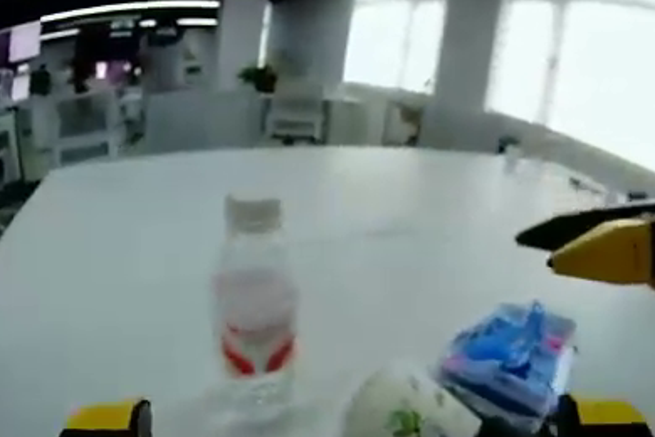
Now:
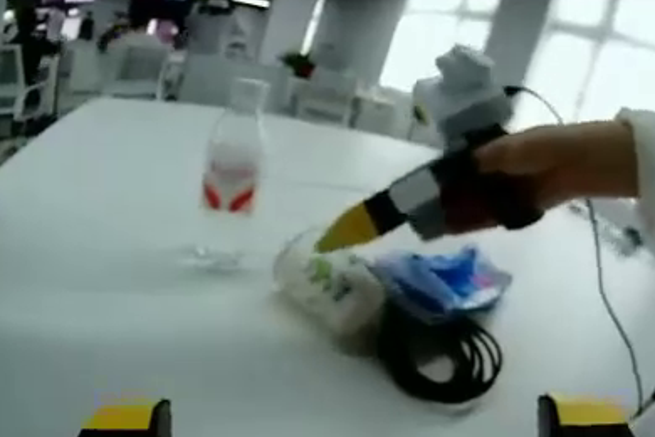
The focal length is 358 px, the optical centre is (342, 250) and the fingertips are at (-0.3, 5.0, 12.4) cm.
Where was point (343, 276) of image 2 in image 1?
[436, 426]
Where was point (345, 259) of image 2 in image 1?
[430, 399]
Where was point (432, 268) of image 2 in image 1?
[512, 367]
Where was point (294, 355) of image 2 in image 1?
out of view
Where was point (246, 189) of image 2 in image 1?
[281, 342]
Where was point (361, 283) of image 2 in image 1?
[457, 425]
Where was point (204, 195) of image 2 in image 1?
[228, 363]
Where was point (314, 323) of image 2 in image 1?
out of view
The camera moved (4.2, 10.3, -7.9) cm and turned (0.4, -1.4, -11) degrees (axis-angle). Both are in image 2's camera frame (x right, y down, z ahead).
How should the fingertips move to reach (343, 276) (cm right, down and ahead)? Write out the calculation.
In image 1: (436, 426)
Lens distortion: too large to triangulate
Depth by eye ≈ 28.3 cm
Right of the camera = (x − centre x) × depth / focal length = (343 − 342) × 28.3 / 358 = 0.1 cm
Down from the camera = (y − centre y) × depth / focal length = (276 − 250) × 28.3 / 358 = 2.1 cm
From the fingertips = (right, down, depth) − fingertips = (0.1, 2.1, 28.3) − (-0.3, 5.0, 12.4) = (0.4, -2.9, 15.9) cm
Would closing now pinch that exact spot? no
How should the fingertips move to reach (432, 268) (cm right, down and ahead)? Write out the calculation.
In image 1: (512, 367)
Lens distortion: too large to triangulate
Depth by eye ≈ 33.0 cm
Right of the camera ≈ 8.5 cm
Down from the camera ≈ 1.7 cm
From the fingertips = (right, down, depth) − fingertips = (8.5, 1.7, 33.0) − (-0.3, 5.0, 12.4) = (8.8, -3.3, 20.6) cm
Would closing now pinch that exact spot? no
